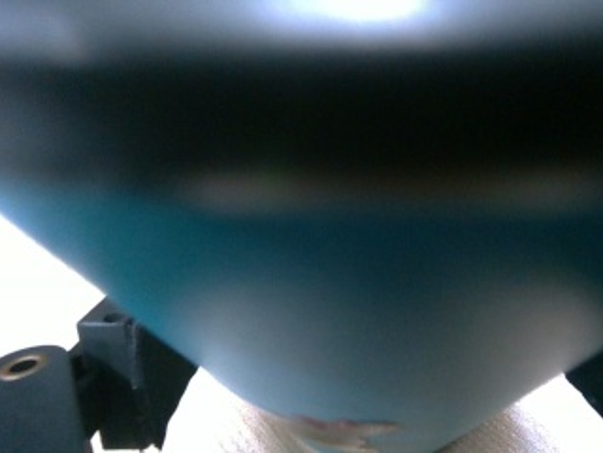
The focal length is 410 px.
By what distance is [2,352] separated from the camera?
0.139 metres

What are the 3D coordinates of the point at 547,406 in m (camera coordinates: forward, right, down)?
(0.105, 0.066, 0.048)

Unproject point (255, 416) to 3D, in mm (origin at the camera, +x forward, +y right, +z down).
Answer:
(115, -12, 53)

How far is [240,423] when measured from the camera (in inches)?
4.50

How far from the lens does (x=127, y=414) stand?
0.068m

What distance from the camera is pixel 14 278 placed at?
0.518 ft

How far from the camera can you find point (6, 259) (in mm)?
164

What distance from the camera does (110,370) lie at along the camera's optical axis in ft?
0.217

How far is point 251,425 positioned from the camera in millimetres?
114

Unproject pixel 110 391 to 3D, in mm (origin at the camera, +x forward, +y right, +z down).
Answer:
(67, -30, 26)

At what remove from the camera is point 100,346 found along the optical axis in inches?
2.57

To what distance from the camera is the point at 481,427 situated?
0.342 ft
